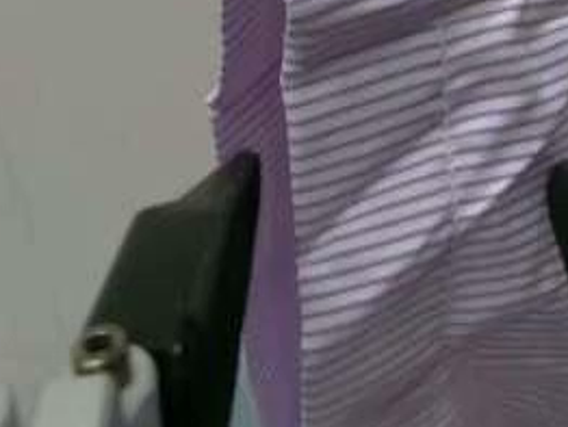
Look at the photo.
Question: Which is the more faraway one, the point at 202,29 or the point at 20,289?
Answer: The point at 202,29

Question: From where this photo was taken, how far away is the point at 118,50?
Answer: Roughly 68.2 cm

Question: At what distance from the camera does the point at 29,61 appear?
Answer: Roughly 62.7 cm

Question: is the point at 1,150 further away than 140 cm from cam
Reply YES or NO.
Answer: NO

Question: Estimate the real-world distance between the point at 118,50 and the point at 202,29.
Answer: Roughly 9.6 cm

